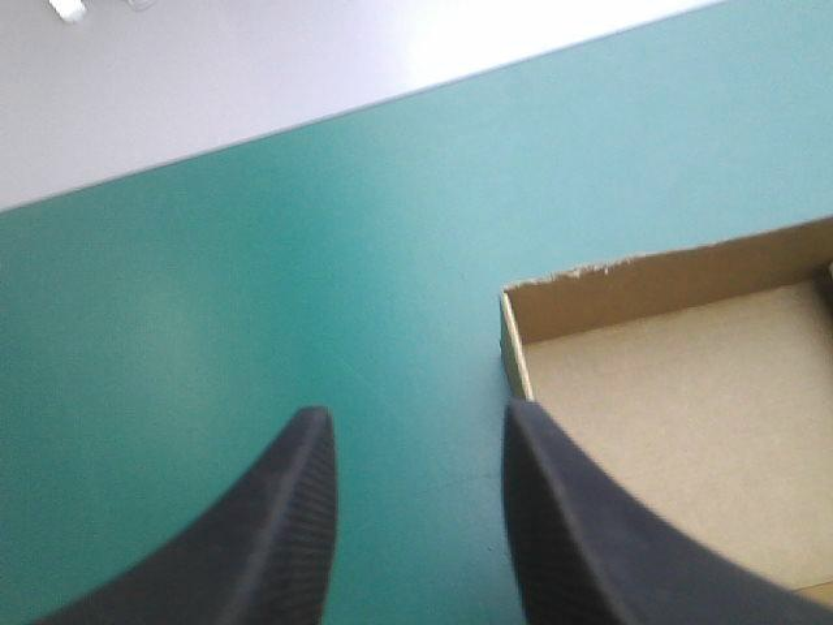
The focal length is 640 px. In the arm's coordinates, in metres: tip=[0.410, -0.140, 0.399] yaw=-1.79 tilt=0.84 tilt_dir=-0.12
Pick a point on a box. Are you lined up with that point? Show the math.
Box: at (681, 363)
Going straight down, the gripper lands at: (479, 561)
Gap right in the image: about 0.144 m
Gap up in the image: about 0.116 m
Image right, in the arm's axes = (cos(yaw), sin(yaw)) = (cos(-1.79), sin(-1.79)) = (-0.217, -0.976)
Image up, in the arm's axes = (-sin(yaw), cos(yaw)) = (0.976, -0.217)
Move = gap right * image right + gap up * image up = 0.144 * (-0.217, -0.976) + 0.116 * (0.976, -0.217) = (0.082, -0.166) m
Target = tip + move = (0.410, -0.140) + (0.082, -0.166) = (0.492, -0.306) m
Distance to move = sqrt(0.082^2 + (-0.166)^2) = 0.185 m
Lined up (within 0.02 m)? 0.185 >= 0.02, so no
